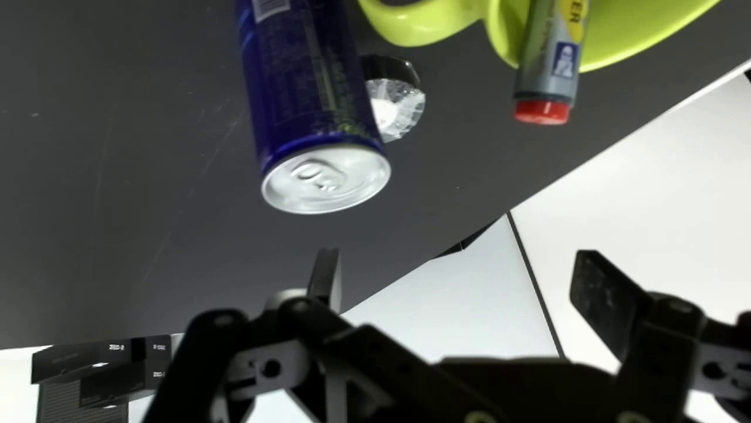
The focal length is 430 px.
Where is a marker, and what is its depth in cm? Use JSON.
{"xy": [548, 58], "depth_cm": 13.7}
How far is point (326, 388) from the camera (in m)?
0.097
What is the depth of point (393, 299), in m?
1.176
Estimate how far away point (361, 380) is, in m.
0.084
